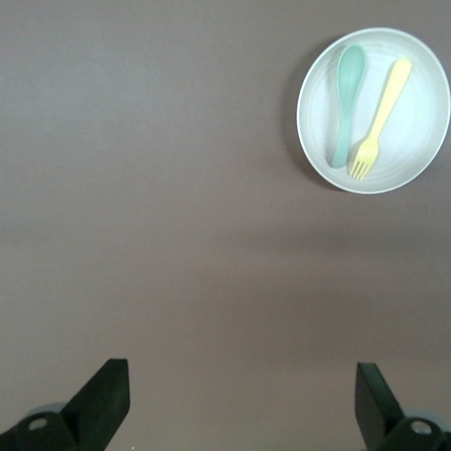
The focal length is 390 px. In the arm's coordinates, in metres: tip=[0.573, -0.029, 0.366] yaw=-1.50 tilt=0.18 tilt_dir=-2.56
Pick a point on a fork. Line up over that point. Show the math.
Fork: at (369, 149)
Spot straight below the gripper: (234, 218)
Gap right in the picture ≈ 0.180 m
Gap up in the picture ≈ 0.088 m
Picture right, in the arm's axes = (cos(yaw), sin(yaw)) = (cos(-1.50), sin(-1.50)) = (0.071, -0.997)
Picture up, in the arm's axes = (-sin(yaw), cos(yaw)) = (0.997, 0.071)
Move = gap right · picture right + gap up · picture up = 0.180 · (0.071, -0.997) + 0.088 · (0.997, 0.071) = (0.101, -0.173) m
Goal = tip + move = (0.573, -0.029) + (0.101, -0.173) = (0.674, -0.202) m
Length of the move = √(0.101² + (-0.173)²) = 0.200 m
Already lined up (within 0.02 m)? 0.200 ≥ 0.02, so no
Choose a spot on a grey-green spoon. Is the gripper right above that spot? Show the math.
Grey-green spoon: at (351, 68)
Spot straight below the gripper: (234, 218)
Gap right in the picture ≈ 0.151 m
Gap up in the picture ≈ 0.186 m
Picture right, in the arm's axes = (cos(yaw), sin(yaw)) = (cos(-1.50), sin(-1.50)) = (0.071, -0.997)
Picture up, in the arm's axes = (-sin(yaw), cos(yaw)) = (0.997, 0.071)
Move = gap right · picture right + gap up · picture up = 0.151 · (0.071, -0.997) + 0.186 · (0.997, 0.071) = (0.196, -0.137) m
Goal = tip + move = (0.573, -0.029) + (0.196, -0.137) = (0.769, -0.166) m
Length of the move = √(0.196² + (-0.137)²) = 0.239 m
Lined up (within 0.02 m)? 0.239 ≥ 0.02, so no
